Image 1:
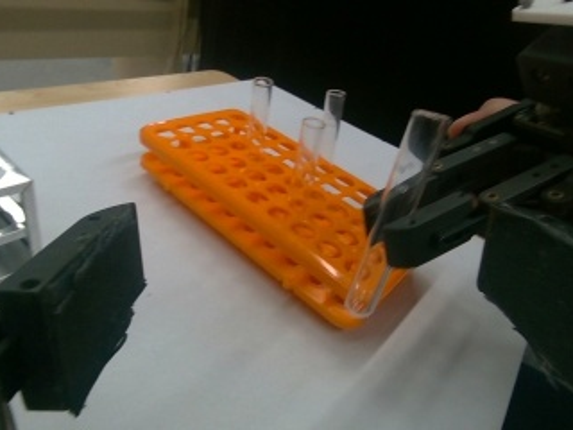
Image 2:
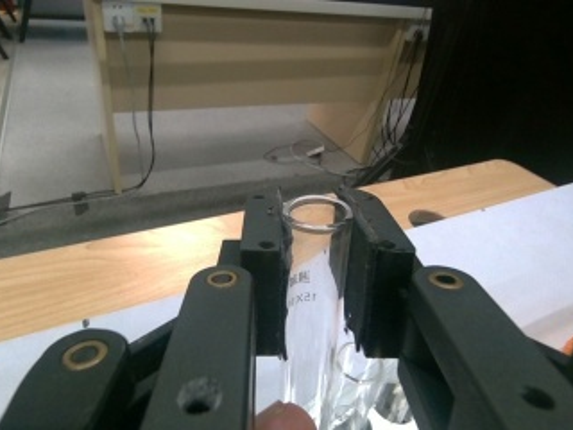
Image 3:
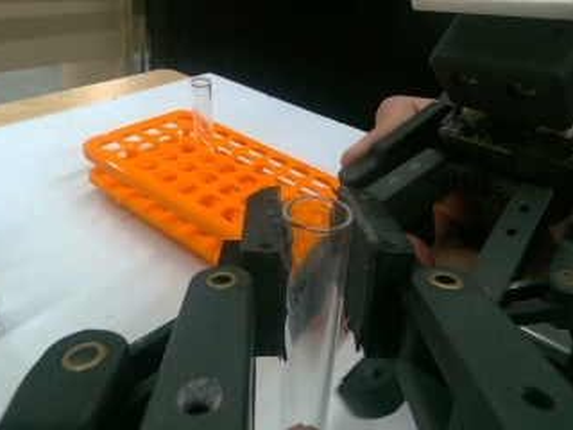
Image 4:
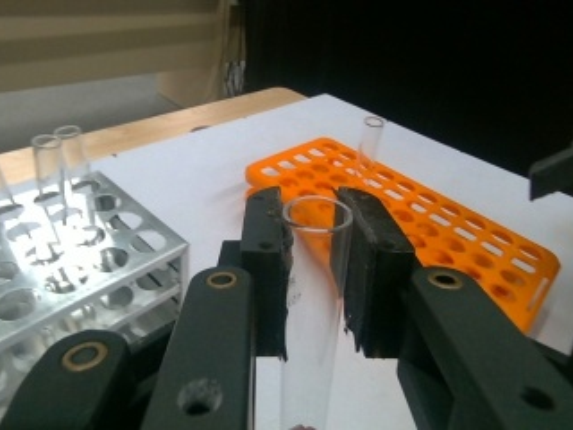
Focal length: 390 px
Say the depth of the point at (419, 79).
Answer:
118.5 cm, roughly.
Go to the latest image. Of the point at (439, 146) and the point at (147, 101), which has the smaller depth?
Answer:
Should be the point at (439, 146).
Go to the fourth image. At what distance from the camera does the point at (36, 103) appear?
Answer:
It's 199.6 cm away.
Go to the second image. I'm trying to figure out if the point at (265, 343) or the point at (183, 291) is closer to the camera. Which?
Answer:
Pretty sure it's the point at (265, 343).
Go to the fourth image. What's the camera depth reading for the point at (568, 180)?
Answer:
Roughly 26.5 cm.
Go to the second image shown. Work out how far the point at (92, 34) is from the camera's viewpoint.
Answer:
124.9 cm, roughly.
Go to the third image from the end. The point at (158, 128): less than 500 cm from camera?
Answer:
yes
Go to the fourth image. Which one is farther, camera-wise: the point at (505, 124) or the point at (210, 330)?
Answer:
The point at (505, 124) sits farther back.
